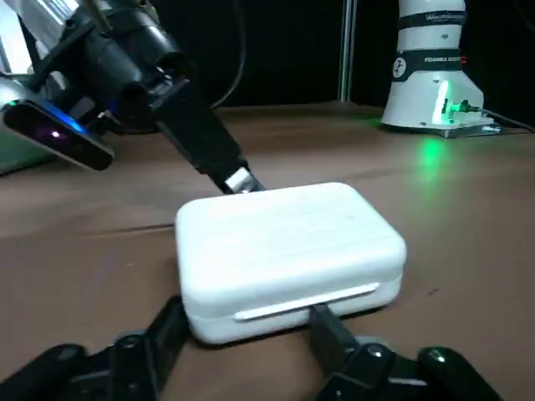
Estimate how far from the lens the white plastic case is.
It's about 142 mm away.
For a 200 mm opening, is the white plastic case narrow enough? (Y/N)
Y
